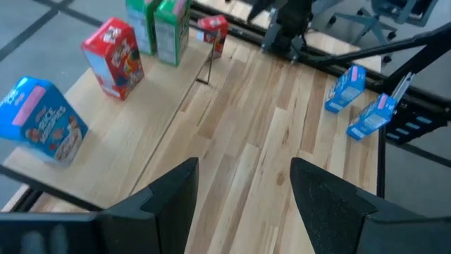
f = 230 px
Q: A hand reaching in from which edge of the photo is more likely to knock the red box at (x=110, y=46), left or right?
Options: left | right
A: left
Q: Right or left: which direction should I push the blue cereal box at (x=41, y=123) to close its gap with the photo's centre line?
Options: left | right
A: right
